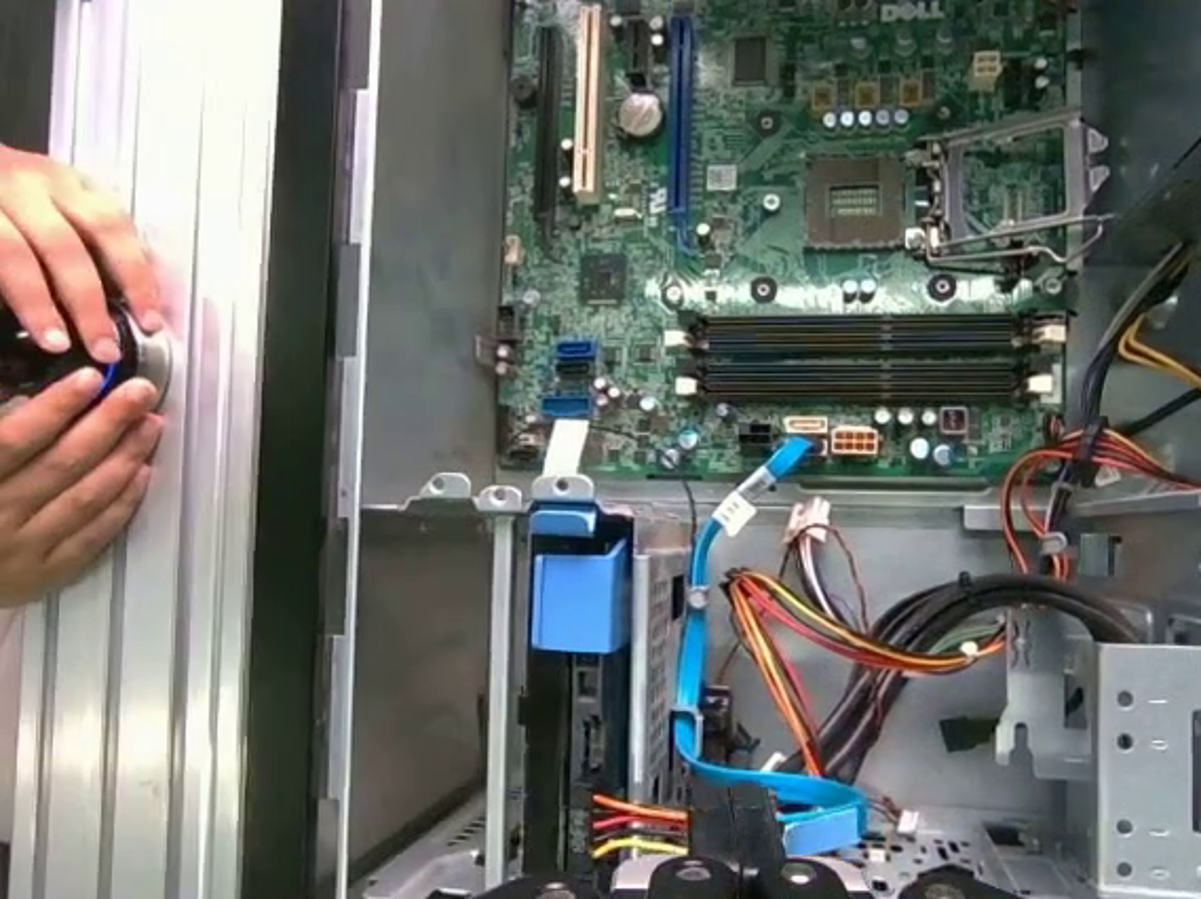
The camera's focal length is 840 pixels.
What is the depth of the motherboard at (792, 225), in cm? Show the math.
Real size ~ 24.1 cm
Edges: (508, 219), (1074, 231)
Apparent size = sqrt((1074 - 508)**2 + (231 - 219)**2) = 566 px
Depth = focal length * real size / apparent size = 840 * 24.1 / 566 = 35.8 cm
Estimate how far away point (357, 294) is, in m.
0.230
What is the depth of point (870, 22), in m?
0.359
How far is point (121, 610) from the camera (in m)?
0.432
